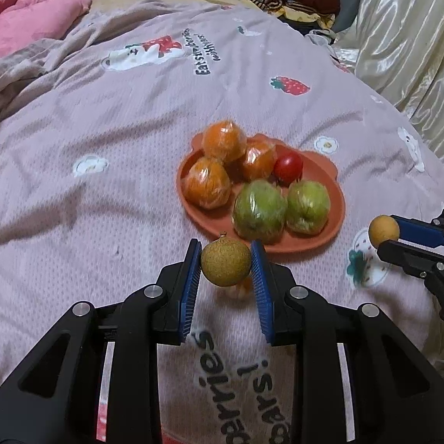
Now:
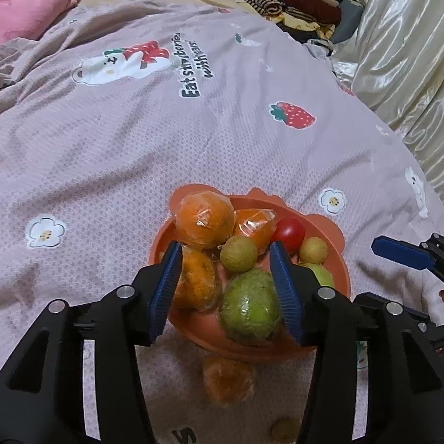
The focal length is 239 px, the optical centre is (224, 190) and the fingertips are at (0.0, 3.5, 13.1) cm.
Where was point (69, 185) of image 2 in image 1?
[112, 131]
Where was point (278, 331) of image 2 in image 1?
[283, 224]
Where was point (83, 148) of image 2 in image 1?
[120, 110]
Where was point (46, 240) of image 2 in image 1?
[91, 171]
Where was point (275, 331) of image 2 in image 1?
[281, 222]
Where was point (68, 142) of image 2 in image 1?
[107, 106]
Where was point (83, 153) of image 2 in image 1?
[121, 112]
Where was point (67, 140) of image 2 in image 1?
[105, 105]
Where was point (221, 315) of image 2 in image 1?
[234, 211]
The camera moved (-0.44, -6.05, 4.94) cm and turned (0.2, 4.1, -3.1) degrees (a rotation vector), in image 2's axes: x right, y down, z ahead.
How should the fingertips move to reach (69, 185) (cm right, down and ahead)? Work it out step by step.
Match in image 1: (112, 131)
Lens distortion: too large to triangulate
Estimated depth ≈ 15.8 cm
Right of the camera ≈ -12.1 cm
Down from the camera ≈ -0.4 cm
Offset = (right, down, depth) - fingertips = (-12.1, -0.4, 15.8) - (0.0, 3.5, 13.1) = (-12.1, -3.9, 2.7) cm
Between the fingers? no
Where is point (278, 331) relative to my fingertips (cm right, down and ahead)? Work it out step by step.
Match in image 1: (283, 224)
Lens distortion: too large to triangulate
Estimated depth ≈ 13.0 cm
Right of the camera ≈ 3.4 cm
Down from the camera ≈ 8.9 cm
Offset = (right, down, depth) - fingertips = (3.4, 8.9, 13.0) - (0.0, 3.5, 13.1) = (3.4, 5.4, -0.1) cm
Between the fingers? no
